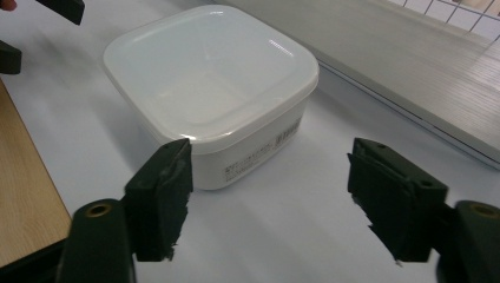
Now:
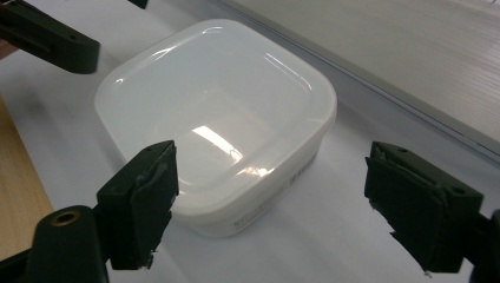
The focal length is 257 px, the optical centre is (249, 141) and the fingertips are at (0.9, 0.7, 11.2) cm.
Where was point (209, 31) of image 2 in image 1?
[211, 13]
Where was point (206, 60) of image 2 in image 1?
[208, 35]
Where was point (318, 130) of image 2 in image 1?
[304, 88]
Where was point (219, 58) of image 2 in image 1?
[220, 34]
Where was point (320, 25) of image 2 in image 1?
[305, 27]
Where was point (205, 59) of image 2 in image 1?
[207, 34]
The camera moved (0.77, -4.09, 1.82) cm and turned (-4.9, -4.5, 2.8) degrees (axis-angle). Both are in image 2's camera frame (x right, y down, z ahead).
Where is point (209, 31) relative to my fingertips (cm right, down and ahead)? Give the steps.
Same point in image 1: (211, 13)
Lens distortion: small
Corrected for the turn = (211, 13) rotated by (4.9, 4.5, -2.8) degrees = (223, -13)
Parallax in y = -13 - 31 = -44 px
Pixels from centre = -13 - 141 = -154 px
Depth = (focal length × move down - pixels from centre × move ahead) / parallax = (257 × (-4.09) - (-154) × 1.82) / (-44) = (-1051.13 - (-280.28)) / (-44) = -770.85 / (-44) = 17.5 cm
Right of the camera = (x - centre x) × depth / focal length = (209 - 249) × 17.5 / 257 = -2.7 cm
Down from the camera = (y - centre y) × depth / focal length = (31 - 141) × 17.5 / 257 = -7.5 cm
From the fingertips = (right, down, depth) - fingertips = (-2.7, -7.5, 17.5) - (0.9, 0.7, 11.2) = (-3.6, -8.2, 6.3) cm
Would closing now pinch that exact spot? no
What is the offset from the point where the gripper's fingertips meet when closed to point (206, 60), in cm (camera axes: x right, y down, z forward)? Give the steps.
Same point in image 1: (208, 35)
Lens distortion: small
Corrected for the turn = (208, 35) rotated by (4.9, 4.5, -2.8) degrees = (221, 11)
Parallax in y = 11 - 60 = -49 px
Pixels from centre = 11 - 141 = -130 px
Depth = (focal length × move down - pixels from centre × move ahead) / parallax = (257 × (-4.09) - (-130) × 1.82) / (-49) = (-1051.13 - (-236.6)) / (-49) = -814.53 / (-49) = 16.6 cm
Right of the camera = (x - centre x) × depth / focal length = (206 - 249) × 16.6 / 257 = -2.8 cm
Down from the camera = (y - centre y) × depth / focal length = (60 - 141) × 16.6 / 257 = -5.2 cm
From the fingertips = (right, down, depth) - fingertips = (-2.8, -5.2, 16.6) - (0.9, 0.7, 11.2) = (-3.7, -5.9, 5.4) cm
Would closing now pinch that exact spot? no
